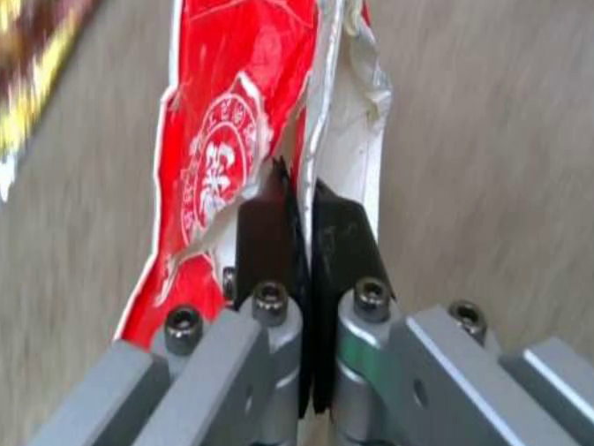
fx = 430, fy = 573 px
<question>Need depth of the point at [302, 198] from the camera. (in mm)</question>
<answer>120</answer>
<question>Which is the closer of the two, the red snack packet near [244, 111] or the point at [3, 147]?</question>
<answer>red snack packet near [244, 111]</answer>
<question>Distance of the point at [474, 136] from the lens in mm?</question>
<answer>248</answer>
<question>Which is at less depth: the point at [349, 442] or the point at [567, 298]?</question>
<answer>point at [349, 442]</answer>
